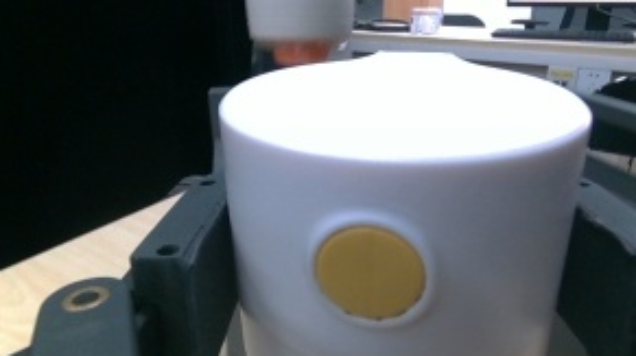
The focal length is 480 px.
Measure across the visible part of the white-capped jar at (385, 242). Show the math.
True size ~ 5.3 cm
Endpoints: (234, 242), (567, 242)
Size in the image = 567 - 234 = 333 px
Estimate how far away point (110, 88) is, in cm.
142.2
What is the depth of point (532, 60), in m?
1.484
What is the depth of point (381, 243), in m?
0.062
